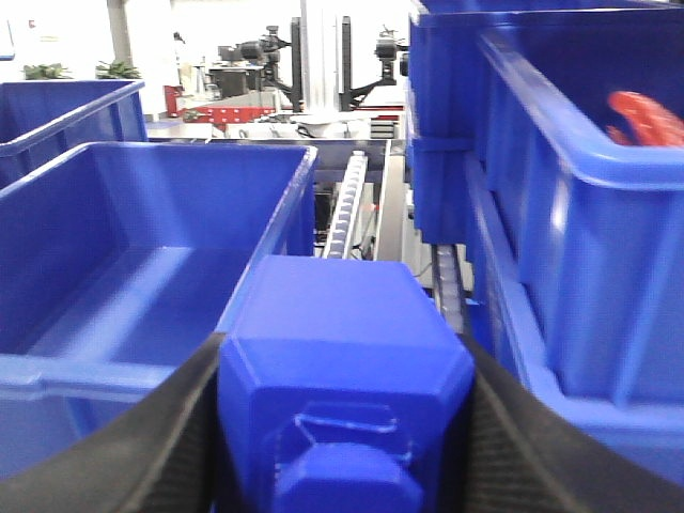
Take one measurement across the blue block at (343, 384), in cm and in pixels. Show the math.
Actual size ~ 4.3 cm
Opposite edges: (219, 384), (469, 384)
Size in pixels = 469 - 219 = 250 px
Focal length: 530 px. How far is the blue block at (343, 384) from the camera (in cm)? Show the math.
Depth = focal length * actual size / size in pixels = 530 * 4.3 / 250 = 9.1 cm
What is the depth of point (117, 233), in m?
0.795
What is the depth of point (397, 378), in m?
0.086
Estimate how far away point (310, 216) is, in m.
0.654
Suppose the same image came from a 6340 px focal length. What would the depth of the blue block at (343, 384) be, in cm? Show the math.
Depth = focal length * actual size / size in pixels = 6340 * 4.3 / 250 = 109.0 cm
